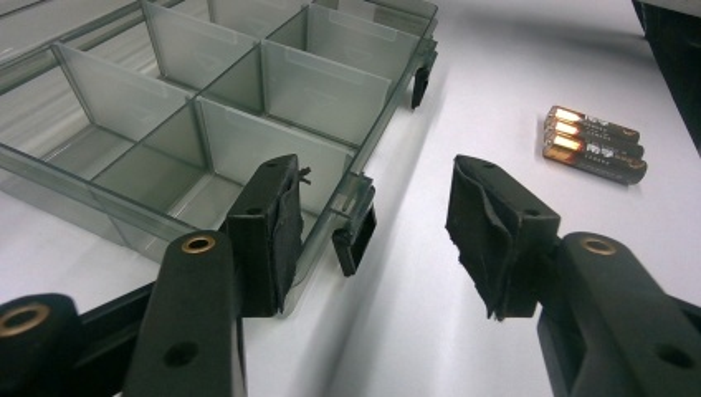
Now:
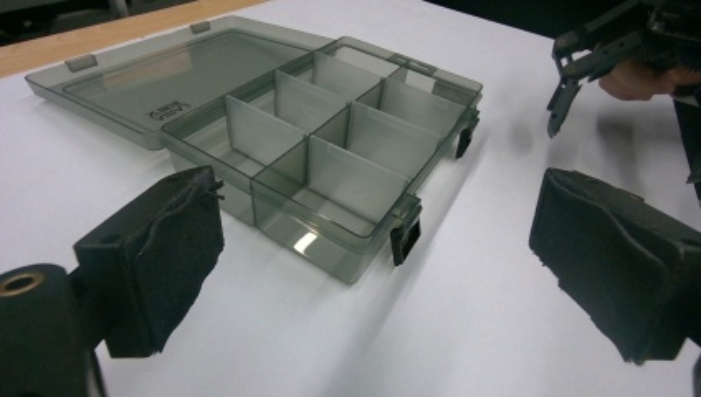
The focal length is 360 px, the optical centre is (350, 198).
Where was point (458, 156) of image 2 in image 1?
[415, 105]
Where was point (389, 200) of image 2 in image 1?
[328, 186]
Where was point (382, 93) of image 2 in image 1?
[307, 26]
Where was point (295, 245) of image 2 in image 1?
hidden
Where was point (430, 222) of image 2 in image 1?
[389, 199]
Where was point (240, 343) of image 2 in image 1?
out of view
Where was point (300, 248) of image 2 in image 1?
hidden
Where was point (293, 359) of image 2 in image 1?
out of view
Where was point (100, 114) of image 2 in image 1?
out of view
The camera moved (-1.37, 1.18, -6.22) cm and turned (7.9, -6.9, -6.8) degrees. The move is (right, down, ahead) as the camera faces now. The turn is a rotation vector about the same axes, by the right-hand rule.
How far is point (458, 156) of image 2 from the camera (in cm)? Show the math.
Same point in image 1: (415, 105)
Lens distortion: small
Corrected for the turn = (415, 105) rotated by (-7.9, 6.9, 6.8) degrees = (467, 165)
Disparity in x = 467 − 458 = 9 px, too small to triangulate
Depth by eye ≈ 27.4 cm
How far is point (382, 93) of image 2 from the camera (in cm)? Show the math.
Same point in image 1: (307, 26)
Lens distortion: small
Corrected for the turn = (307, 26) rotated by (-7.9, 6.9, 6.8) degrees = (368, 83)
Disparity in x = 368 − 382 = -14 px
Pixels from centre = 368 − 350 = 18 px
Depth = (focal length × move right − pixels from centre × move ahead) / disparity = (360 × (-1.37) − 18 × (-6.22)) / (-14) = (-493.2 − (-111.96)) / (-14) = -381.24 / (-14) = 27.2 cm
